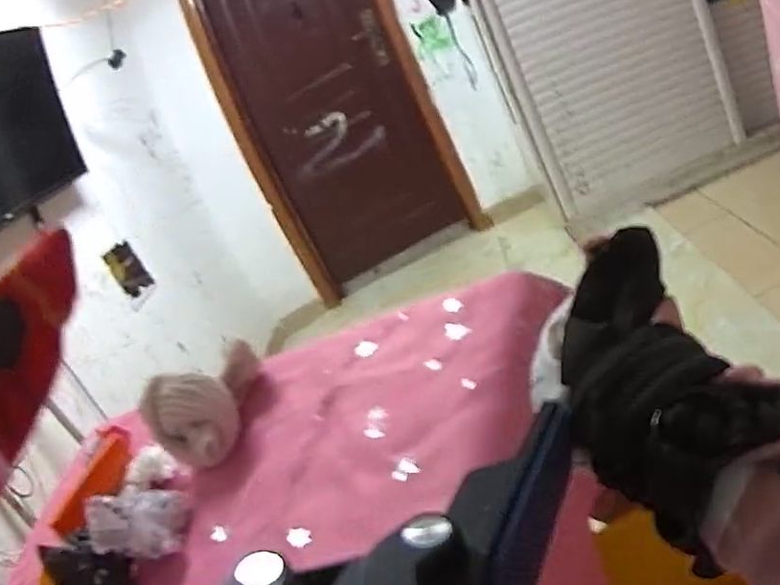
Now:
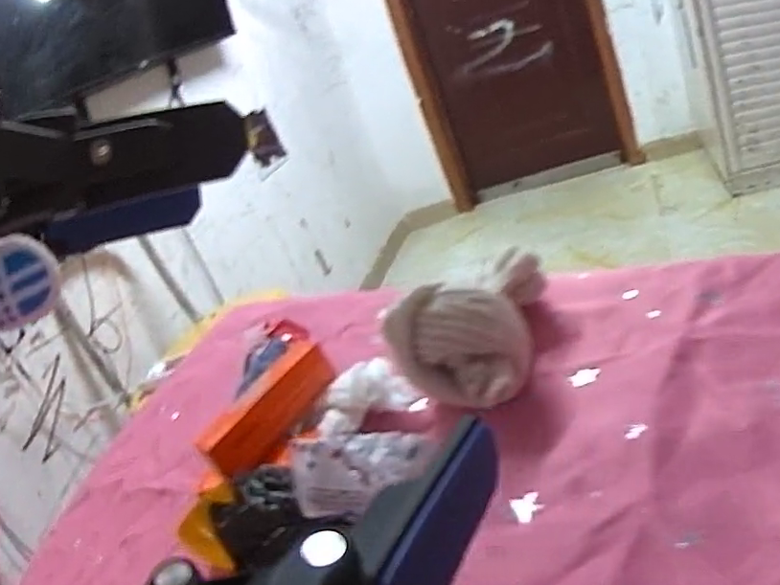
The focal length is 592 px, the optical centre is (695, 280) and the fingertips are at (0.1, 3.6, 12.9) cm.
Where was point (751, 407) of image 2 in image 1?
[357, 433]
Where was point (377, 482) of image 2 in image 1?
[134, 523]
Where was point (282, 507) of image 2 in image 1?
[86, 550]
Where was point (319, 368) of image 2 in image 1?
[122, 456]
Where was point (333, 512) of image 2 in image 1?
[110, 547]
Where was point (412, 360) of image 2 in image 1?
[161, 434]
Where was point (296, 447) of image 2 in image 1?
[87, 504]
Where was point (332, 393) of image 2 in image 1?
[129, 472]
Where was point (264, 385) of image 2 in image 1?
[85, 474]
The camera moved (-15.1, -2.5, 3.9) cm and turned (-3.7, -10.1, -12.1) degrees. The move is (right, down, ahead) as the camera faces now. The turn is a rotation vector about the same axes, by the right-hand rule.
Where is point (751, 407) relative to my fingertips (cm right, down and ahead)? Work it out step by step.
Match in image 1: (357, 433)
Lens distortion: too large to triangulate
Estimated depth ≈ 23.5 cm
Right of the camera = (x − centre x) × depth ÷ focal length = (751 − 695) × 23.5 ÷ 592 = 2.2 cm
Down from the camera = (y − centre y) × depth ÷ focal length = (407 − 280) × 23.5 ÷ 592 = 5.0 cm
From the fingertips = (right, down, depth) − fingertips = (2.2, 5.0, 23.5) − (0.1, 3.6, 12.9) = (2.1, 1.4, 10.6) cm
Would the fingertips close on that exact spot? no
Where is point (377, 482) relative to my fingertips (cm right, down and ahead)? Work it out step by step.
Match in image 1: (134, 523)
Lens distortion: too large to triangulate
Estimated depth ≈ 19.1 cm
Right of the camera ≈ -12.1 cm
Down from the camera ≈ 7.7 cm
From the fingertips = (right, down, depth) − fingertips = (-12.1, 7.7, 19.1) − (0.1, 3.6, 12.9) = (-12.2, 4.1, 6.2) cm
Would the fingertips close on that exact spot? no
